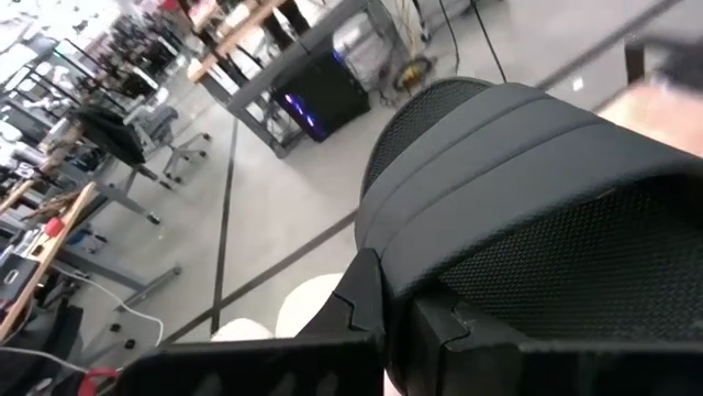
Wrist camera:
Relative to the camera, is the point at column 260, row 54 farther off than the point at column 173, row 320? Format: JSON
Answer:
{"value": true}
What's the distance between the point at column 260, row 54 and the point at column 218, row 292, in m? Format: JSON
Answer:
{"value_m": 1.74}
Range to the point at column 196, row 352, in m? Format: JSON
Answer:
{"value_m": 0.03}
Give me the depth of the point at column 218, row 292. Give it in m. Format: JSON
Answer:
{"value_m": 2.17}
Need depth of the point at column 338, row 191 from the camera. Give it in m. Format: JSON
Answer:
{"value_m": 2.07}
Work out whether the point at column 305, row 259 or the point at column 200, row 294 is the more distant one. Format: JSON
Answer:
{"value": "point at column 200, row 294"}
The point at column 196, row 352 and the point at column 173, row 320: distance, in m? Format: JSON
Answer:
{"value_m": 2.63}
